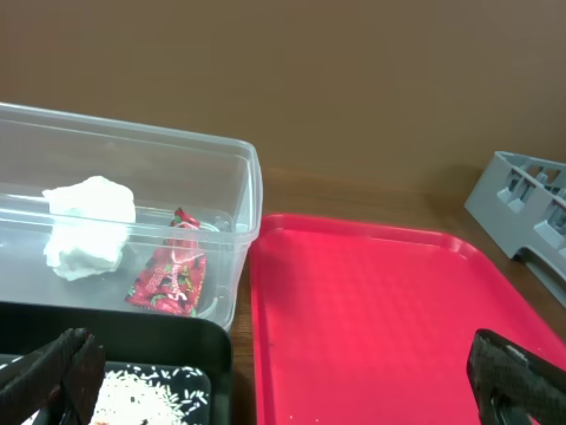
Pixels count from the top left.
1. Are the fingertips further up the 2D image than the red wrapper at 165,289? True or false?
False.
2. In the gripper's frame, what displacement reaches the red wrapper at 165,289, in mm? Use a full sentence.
The fingertips will meet the red wrapper at 165,289 after a gripper-frame move of 101 mm left, 126 mm down and 189 mm forward.
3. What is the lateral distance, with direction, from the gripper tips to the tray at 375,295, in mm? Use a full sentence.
Lining my fingers up with the tray at 375,295 takes a sideways move of 91 mm right.
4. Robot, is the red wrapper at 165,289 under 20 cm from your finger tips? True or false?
False
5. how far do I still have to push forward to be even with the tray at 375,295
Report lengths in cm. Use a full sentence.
Looking down the gripper's axis, the fingertips are behind the tray at 375,295 by 24.5 cm.
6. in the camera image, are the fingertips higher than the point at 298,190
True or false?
False.
